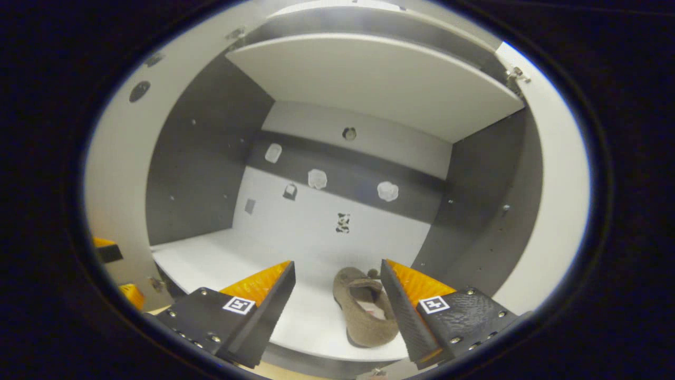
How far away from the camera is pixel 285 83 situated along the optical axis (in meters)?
0.286

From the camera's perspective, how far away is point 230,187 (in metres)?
0.360

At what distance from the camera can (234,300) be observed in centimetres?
6.4

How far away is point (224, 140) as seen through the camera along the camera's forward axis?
0.927 feet

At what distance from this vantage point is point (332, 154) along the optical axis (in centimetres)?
36.6

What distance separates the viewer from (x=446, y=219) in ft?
0.921

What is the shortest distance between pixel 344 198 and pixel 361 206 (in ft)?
0.139

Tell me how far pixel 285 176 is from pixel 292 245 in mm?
187

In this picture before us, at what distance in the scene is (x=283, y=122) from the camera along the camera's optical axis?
0.380 m

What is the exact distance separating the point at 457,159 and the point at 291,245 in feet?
1.463

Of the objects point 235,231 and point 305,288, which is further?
point 235,231

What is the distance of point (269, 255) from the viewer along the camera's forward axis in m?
0.363

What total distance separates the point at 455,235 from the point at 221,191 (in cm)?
49.5

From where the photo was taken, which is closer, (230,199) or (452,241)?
(452,241)

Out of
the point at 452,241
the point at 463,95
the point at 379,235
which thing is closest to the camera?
the point at 463,95

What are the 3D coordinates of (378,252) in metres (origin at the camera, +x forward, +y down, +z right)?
(0.353, 0.150, 0.091)

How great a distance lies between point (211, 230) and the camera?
0.329 metres

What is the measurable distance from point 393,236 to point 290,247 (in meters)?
0.244

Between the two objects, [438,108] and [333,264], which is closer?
[438,108]

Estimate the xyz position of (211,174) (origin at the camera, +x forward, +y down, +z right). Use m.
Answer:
(0.286, -0.047, -0.272)

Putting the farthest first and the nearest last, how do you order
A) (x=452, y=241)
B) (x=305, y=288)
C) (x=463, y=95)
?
1. (x=305, y=288)
2. (x=452, y=241)
3. (x=463, y=95)

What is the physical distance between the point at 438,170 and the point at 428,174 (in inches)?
1.15

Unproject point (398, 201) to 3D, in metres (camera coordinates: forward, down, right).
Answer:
(0.348, 0.018, 0.129)
